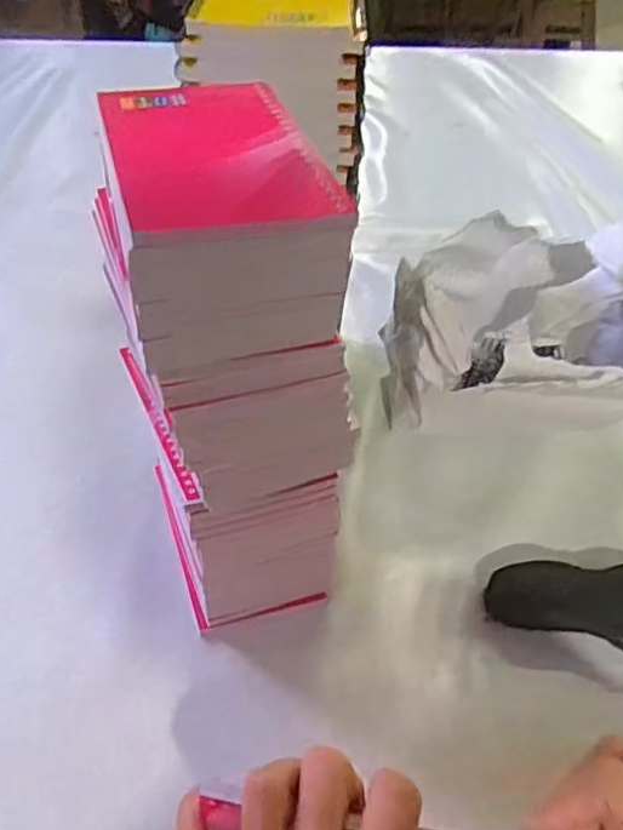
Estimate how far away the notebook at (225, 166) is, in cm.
28.4
